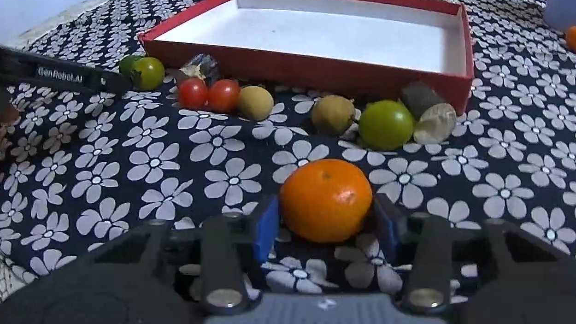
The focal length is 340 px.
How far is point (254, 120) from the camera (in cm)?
25.4
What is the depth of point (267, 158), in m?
0.214
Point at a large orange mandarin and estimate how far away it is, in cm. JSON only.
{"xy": [326, 200], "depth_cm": 12.5}
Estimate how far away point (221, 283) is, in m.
0.061
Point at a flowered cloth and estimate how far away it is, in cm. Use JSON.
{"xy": [543, 193], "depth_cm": 17.5}
